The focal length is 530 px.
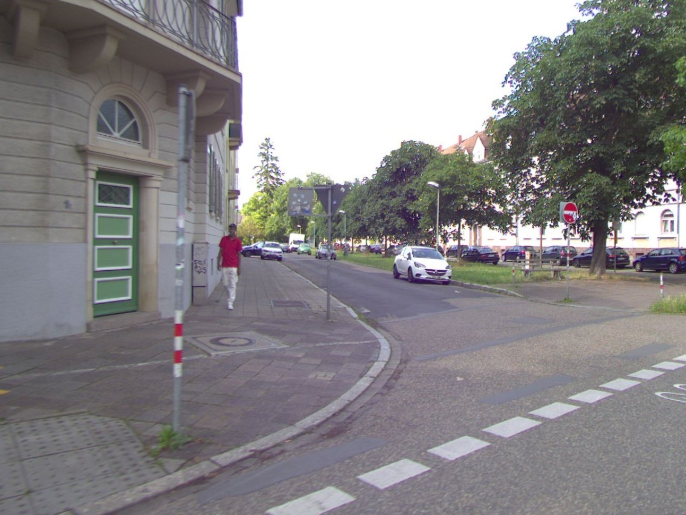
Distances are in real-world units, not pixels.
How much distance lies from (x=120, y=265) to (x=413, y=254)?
1411cm

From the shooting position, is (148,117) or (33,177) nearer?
(33,177)

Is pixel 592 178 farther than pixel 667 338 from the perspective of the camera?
Yes

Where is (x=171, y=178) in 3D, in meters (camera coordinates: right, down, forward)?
(-3.16, -1.41, 9.86)

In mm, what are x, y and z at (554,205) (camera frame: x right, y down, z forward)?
(8818, -2076, 21493)

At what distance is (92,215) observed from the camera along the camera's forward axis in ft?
27.3

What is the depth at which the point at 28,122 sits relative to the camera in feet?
24.6

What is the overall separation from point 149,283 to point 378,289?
9.22 metres

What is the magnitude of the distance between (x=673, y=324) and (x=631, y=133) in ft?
43.6

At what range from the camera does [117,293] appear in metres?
9.14

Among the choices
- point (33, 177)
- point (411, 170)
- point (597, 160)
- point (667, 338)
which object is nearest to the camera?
point (33, 177)

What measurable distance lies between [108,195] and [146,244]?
2.19 meters

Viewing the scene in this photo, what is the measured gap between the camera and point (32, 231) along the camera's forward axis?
7.58 m

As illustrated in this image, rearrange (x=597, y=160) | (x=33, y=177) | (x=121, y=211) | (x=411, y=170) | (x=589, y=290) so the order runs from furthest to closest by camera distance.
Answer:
1. (x=411, y=170)
2. (x=597, y=160)
3. (x=589, y=290)
4. (x=121, y=211)
5. (x=33, y=177)

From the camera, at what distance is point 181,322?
30.3 ft

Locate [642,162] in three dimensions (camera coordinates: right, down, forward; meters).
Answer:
(11.95, -3.66, 20.33)

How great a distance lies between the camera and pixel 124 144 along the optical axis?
890 centimetres

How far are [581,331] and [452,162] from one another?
77.0 feet

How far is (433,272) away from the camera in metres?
20.6

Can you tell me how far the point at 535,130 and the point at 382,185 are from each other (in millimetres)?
18259

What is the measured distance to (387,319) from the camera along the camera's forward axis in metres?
11.3

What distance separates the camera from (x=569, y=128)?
21258 mm

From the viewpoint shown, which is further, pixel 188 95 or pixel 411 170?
pixel 411 170
